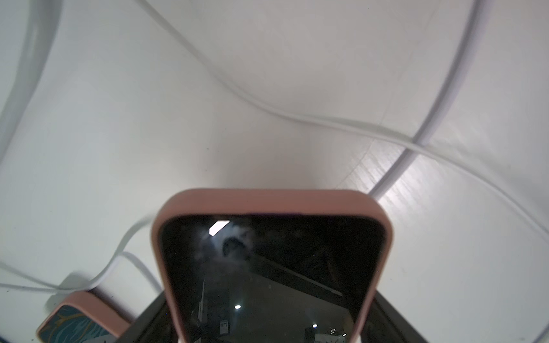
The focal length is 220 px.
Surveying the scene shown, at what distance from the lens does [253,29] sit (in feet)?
0.319

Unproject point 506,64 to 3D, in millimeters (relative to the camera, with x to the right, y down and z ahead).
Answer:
(96, -41, 92)

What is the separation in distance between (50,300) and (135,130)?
184 millimetres

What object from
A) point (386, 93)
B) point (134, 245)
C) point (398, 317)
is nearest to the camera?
point (398, 317)

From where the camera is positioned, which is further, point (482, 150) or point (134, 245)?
point (134, 245)

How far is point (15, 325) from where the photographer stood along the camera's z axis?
0.670 ft

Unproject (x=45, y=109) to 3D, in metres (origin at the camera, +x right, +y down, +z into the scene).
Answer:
(-0.133, -0.033, 0.122)

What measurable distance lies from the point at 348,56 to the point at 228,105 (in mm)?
60

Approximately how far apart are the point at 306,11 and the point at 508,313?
0.640ft

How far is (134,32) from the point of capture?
0.103 metres

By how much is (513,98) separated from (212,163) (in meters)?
0.143

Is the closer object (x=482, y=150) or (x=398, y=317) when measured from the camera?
(x=398, y=317)

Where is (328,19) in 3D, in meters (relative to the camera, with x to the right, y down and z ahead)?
(0.023, -0.061, 0.093)

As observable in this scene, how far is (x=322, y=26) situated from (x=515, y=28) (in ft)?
0.246

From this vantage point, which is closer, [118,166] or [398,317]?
[398,317]

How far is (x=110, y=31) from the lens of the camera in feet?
0.341

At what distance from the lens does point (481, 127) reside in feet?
0.331

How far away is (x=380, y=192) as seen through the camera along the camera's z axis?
0.117 m

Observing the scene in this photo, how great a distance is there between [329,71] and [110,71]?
4.41 inches

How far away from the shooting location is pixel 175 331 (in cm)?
7.4

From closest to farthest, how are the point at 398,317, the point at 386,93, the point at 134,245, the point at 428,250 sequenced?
the point at 398,317 → the point at 386,93 → the point at 428,250 → the point at 134,245

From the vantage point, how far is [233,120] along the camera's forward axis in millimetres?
113

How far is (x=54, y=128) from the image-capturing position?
0.126 metres
